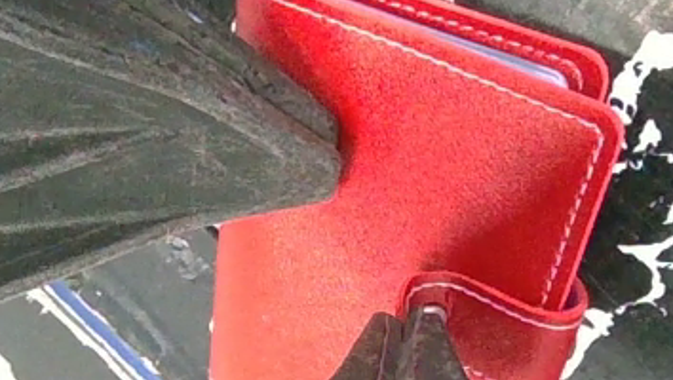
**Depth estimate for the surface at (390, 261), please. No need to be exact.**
16 cm

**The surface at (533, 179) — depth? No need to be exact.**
13 cm

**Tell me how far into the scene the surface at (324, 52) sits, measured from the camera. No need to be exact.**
15 cm

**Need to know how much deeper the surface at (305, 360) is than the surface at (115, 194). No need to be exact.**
4 cm

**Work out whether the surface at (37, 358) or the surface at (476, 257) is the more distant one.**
The surface at (37, 358)

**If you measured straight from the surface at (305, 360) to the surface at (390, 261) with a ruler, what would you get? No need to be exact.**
3 cm

